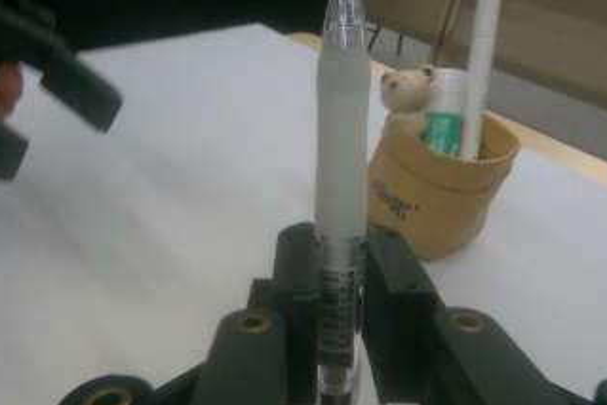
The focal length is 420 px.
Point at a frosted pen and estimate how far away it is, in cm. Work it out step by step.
Pixel: (343, 61)
Endpoints: (316, 227), (363, 228)
Apparent size = √((363 − 316)² + (228 − 227)²) = 47 px
True size ≈ 1.0 cm
Depth = focal length × true size / apparent size = 420 × 1.0 / 47 = 8.9 cm
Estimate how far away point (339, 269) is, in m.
0.09
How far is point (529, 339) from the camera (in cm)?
22.9
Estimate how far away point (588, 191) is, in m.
0.35
